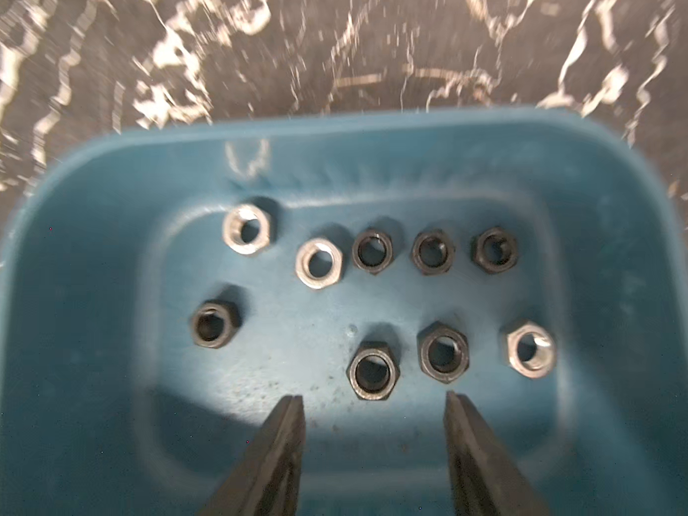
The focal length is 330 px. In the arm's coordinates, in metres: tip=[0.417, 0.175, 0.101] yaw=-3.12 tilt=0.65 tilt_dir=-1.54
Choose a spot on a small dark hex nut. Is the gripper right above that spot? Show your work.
Small dark hex nut: at (444, 373)
Spot straight below the gripper: (378, 360)
Offset right in the picture ≈ 0.033 m
Offset up in the picture ≈ -0.005 m
Picture right, in the arm's axes = (cos(yaw), sin(yaw)) = (cos(-3.12), sin(-3.12)) = (-1.000, -0.022)
Picture up, in the arm's axes = (-sin(yaw), cos(yaw)) = (0.022, -1.000)
Move = offset right × picture right + offset up × picture up = 0.033 × (-1.000, -0.022) + (-0.005) × (0.022, -1.000) = (-0.033, 0.004) m
Target = tip + move = (0.417, 0.175) + (-0.033, 0.004) = (0.384, 0.179) m
Distance to move = √((-0.033)² + 0.004²) = 0.033 m
Lined up (within 0.02 m)? 0.033 ≥ 0.02, so no
